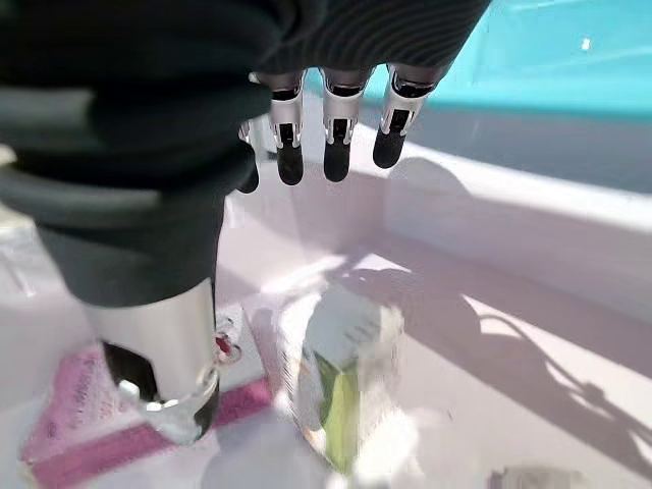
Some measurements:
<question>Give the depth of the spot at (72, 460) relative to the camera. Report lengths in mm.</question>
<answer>151 mm</answer>
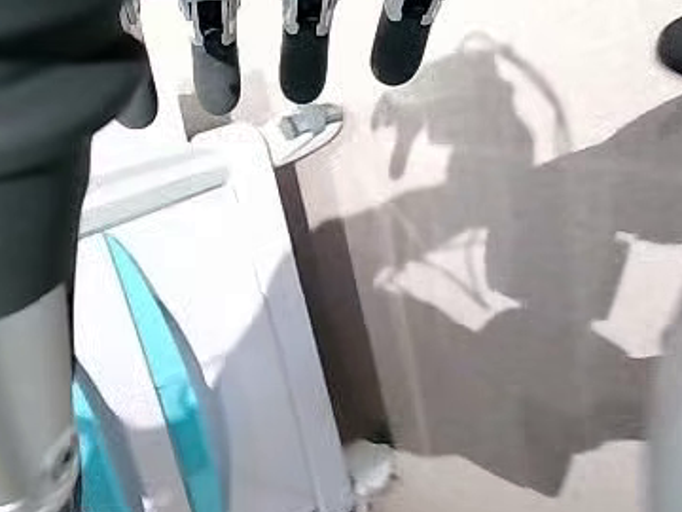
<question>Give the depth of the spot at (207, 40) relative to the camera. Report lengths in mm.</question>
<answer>154 mm</answer>
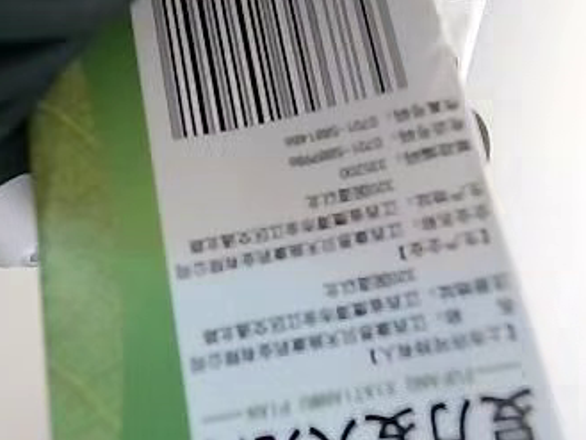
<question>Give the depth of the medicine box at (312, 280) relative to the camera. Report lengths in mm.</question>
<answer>61 mm</answer>
